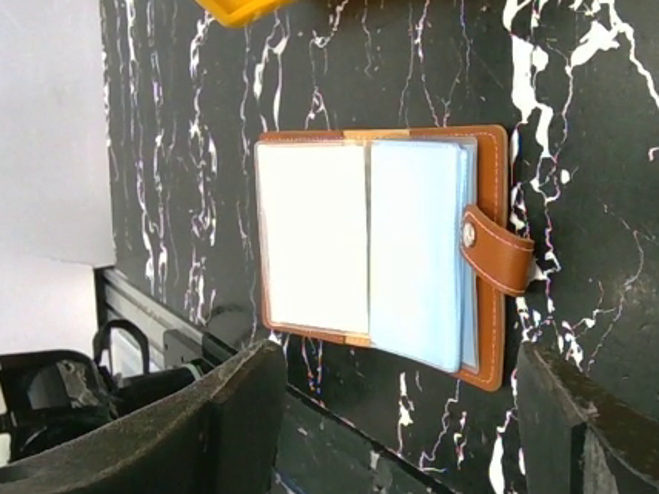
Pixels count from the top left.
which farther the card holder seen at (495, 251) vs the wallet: wallet
